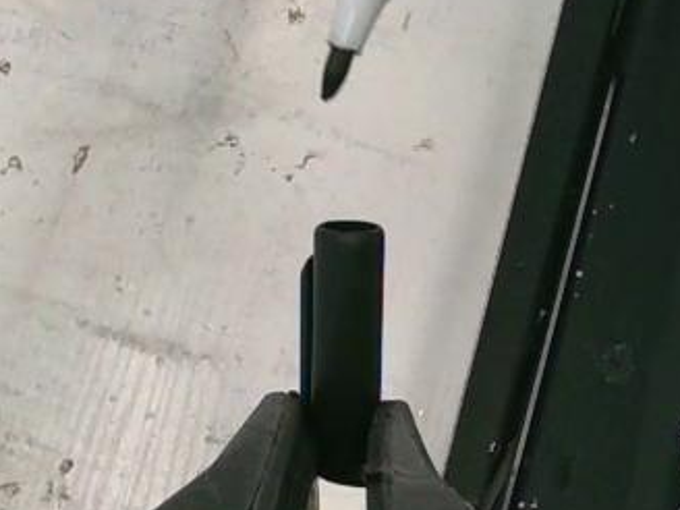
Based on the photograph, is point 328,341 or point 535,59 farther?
point 535,59

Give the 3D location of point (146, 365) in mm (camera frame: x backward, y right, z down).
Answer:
(-316, -68, 39)

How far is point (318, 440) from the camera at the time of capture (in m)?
0.138

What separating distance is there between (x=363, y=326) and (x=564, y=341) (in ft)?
0.680

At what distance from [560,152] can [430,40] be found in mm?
66

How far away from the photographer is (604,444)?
0.318 metres

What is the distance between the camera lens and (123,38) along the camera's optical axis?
0.341m

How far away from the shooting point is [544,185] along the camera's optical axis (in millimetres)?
339

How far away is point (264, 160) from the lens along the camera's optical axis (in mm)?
334

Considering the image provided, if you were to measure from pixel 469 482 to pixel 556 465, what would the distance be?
0.032 metres

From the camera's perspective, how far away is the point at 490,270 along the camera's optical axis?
0.330m

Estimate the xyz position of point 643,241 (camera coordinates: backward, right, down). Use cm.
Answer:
(-33.5, 11.5, -0.5)

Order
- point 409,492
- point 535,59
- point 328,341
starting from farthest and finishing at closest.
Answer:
point 535,59 > point 328,341 > point 409,492

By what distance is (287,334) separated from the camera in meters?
0.321

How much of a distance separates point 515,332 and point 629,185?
7.2cm

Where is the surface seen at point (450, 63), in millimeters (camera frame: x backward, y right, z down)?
(-346, 43, -72)

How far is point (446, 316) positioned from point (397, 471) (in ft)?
0.730

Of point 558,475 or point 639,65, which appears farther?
point 639,65

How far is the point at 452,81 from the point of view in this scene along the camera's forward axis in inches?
13.55

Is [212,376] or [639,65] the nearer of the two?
[212,376]

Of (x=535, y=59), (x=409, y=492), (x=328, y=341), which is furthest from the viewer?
(x=535, y=59)

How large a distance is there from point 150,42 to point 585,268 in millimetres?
182

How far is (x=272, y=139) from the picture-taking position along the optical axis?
33.6cm
